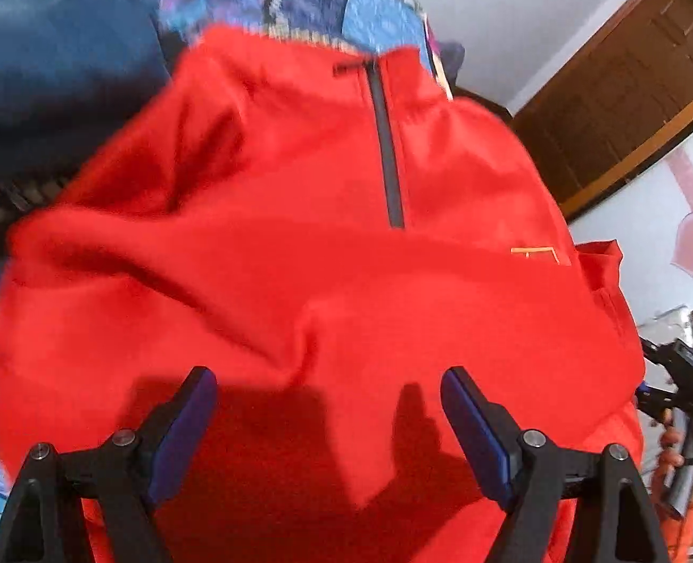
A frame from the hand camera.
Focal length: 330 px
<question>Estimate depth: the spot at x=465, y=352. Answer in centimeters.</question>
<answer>Estimated at 15.7 centimeters.</answer>
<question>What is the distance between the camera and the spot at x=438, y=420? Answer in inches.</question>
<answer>5.4 inches or so.</answer>
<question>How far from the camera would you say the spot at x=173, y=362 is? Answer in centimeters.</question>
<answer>It's about 12.6 centimeters away.</answer>
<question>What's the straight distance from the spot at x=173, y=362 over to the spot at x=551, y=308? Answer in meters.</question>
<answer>Roughly 0.229 meters in a straight line.</answer>
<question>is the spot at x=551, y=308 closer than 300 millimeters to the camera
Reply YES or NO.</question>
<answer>YES</answer>
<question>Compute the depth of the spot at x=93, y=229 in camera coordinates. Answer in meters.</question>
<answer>It's about 0.108 meters away.</answer>
